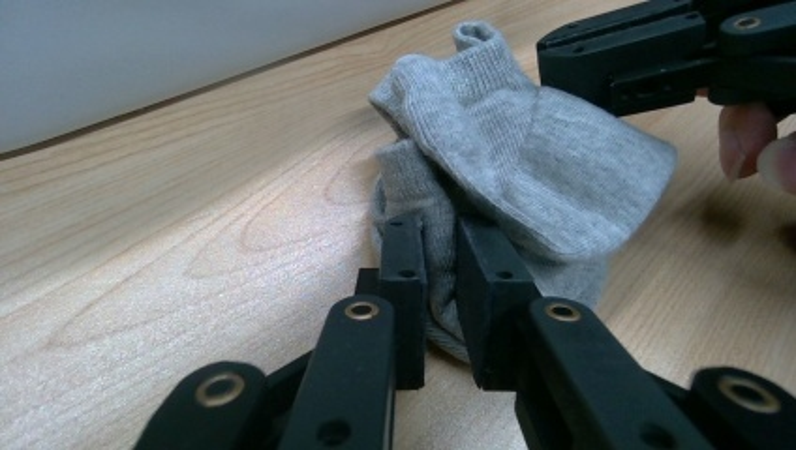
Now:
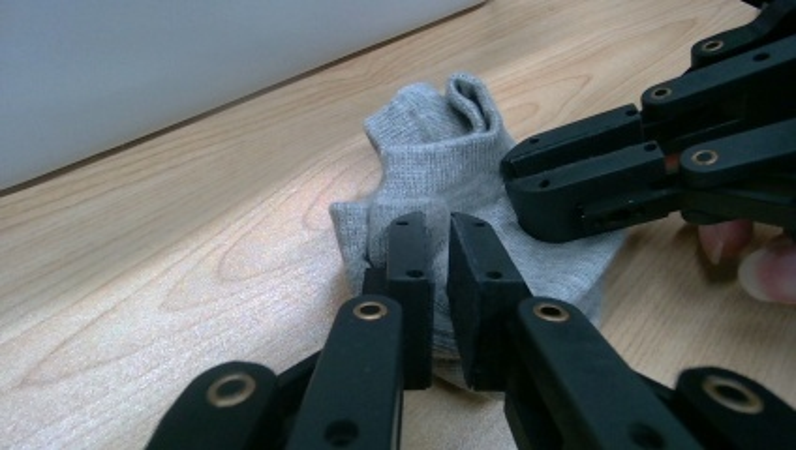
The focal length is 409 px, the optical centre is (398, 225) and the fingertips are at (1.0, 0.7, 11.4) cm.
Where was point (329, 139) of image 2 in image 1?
[349, 113]
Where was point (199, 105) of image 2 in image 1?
[213, 74]
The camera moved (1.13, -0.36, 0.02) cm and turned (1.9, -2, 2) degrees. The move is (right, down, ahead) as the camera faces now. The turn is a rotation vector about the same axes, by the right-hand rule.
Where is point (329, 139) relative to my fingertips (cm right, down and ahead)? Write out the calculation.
Match in image 1: (349, 113)
Lens distortion: small
Without the rotation = (349, 113) rotated by (-1.9, 2, -2) degrees = (360, 129)
Parallax in x = 360 - 329 = 31 px
Pixels from centre = 360 - 398 = -38 px
Depth = (focal length · move right - pixels from centre · move ahead) / parallax = (409 · 1.13 - (-38) · 0.02) / 31 = (462.17 - (-0.76)) / 31 = 462.93 / 31 = 14.9 cm
Right of the camera = (x - centre x) · depth / focal length = (329 - 398) · 14.9 / 409 = -2.5 cm
Down from the camera = (y - centre y) · depth / focal length = (139 - 225) · 14.9 / 409 = -3.1 cm
Offset = (right, down, depth) - fingertips = (-2.5, -3.1, 14.9) - (1.0, 0.7, 11.4) = (-3.5, -3.8, 3.5) cm
If I closed now, would that point be between the fingertips? no
